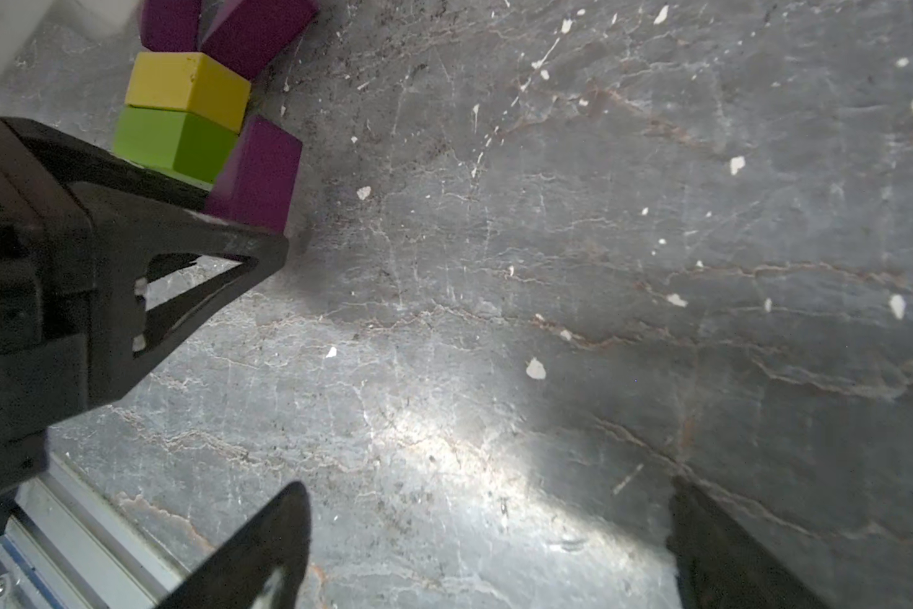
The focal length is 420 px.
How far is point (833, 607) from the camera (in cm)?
12.0
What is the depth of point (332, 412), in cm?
19.0
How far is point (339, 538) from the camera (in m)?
0.180
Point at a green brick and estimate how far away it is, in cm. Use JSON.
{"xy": [174, 143], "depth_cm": 21.1}
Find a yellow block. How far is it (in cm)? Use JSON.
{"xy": [178, 81], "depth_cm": 21.7}
